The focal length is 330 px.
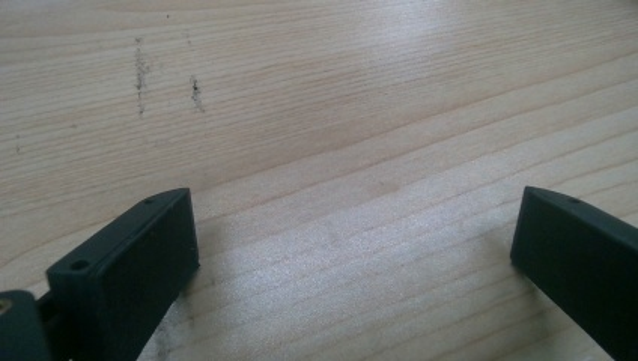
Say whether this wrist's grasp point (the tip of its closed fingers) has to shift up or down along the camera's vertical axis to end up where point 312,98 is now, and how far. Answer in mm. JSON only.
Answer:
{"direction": "up", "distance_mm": 39}

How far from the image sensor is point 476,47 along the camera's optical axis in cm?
13.5

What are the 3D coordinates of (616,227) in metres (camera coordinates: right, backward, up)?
(0.056, -0.061, -0.009)

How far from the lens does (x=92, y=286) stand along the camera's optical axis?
0.053 m

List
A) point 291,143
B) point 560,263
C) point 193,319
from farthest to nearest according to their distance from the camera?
point 291,143, point 193,319, point 560,263

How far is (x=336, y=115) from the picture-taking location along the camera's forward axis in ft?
0.396

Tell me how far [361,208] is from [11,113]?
5.31 inches

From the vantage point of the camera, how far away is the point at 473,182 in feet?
0.356

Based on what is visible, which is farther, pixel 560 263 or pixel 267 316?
pixel 267 316

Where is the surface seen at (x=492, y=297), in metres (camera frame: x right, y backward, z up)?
(0.050, -0.093, -0.033)

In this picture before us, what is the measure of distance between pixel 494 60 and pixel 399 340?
0.371ft

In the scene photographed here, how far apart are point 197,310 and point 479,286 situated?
0.266ft

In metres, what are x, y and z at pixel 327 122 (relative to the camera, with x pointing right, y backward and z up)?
(0.003, -0.119, 0.021)

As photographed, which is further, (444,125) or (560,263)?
(444,125)

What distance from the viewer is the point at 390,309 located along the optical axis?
0.092 meters

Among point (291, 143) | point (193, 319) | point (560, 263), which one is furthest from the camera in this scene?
point (291, 143)

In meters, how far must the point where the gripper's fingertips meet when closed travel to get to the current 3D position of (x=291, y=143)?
0.028

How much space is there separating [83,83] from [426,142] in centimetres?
13.4

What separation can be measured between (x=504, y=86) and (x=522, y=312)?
0.272 feet

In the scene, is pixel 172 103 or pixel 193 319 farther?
pixel 172 103

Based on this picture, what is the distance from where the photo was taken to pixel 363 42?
0.447ft

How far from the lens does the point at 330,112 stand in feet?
0.398

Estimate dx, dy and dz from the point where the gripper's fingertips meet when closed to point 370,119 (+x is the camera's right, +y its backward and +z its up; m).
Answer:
(0.009, -0.006, 0.030)

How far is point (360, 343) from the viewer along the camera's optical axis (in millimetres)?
88

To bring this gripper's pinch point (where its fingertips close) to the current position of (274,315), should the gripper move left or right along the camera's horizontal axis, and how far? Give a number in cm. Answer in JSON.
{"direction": "left", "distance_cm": 2.2}

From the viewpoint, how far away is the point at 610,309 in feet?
0.198

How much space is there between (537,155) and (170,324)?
129mm
